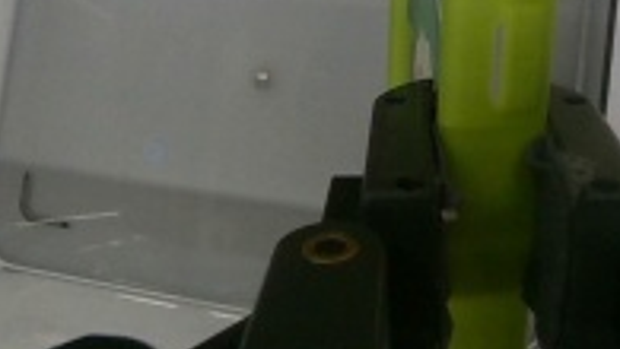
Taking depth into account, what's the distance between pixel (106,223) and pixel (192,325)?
about 5.2 cm
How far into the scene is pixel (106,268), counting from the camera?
about 28.0 cm
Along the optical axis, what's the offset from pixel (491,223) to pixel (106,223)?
about 19.1 cm
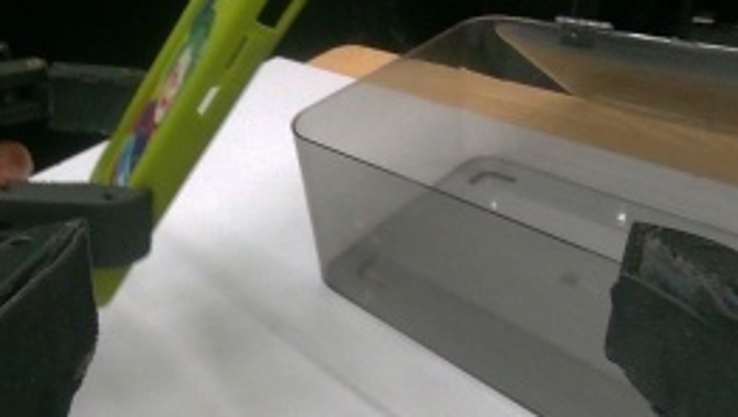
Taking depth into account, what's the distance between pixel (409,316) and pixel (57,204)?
about 18.6 cm
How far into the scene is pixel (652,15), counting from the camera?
about 163.4 cm
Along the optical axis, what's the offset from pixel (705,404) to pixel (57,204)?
about 6.8 cm
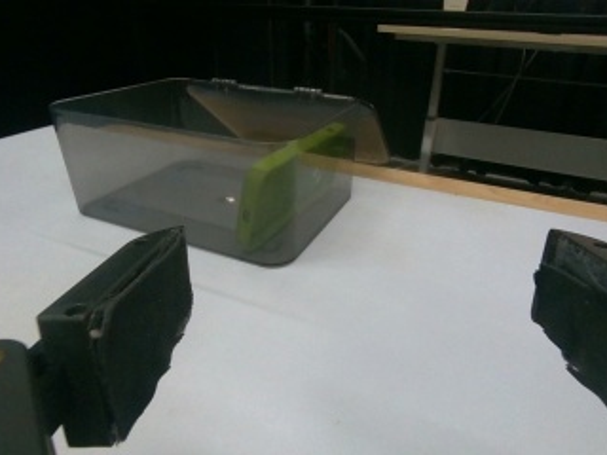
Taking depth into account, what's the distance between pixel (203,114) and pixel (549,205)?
about 39.6 cm
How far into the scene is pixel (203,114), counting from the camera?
about 48.6 cm
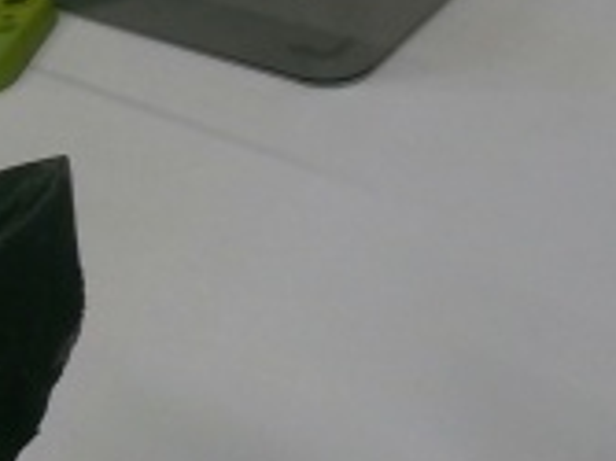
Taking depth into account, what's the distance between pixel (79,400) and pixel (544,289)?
about 12.5 cm
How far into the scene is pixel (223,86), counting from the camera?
about 30.8 cm
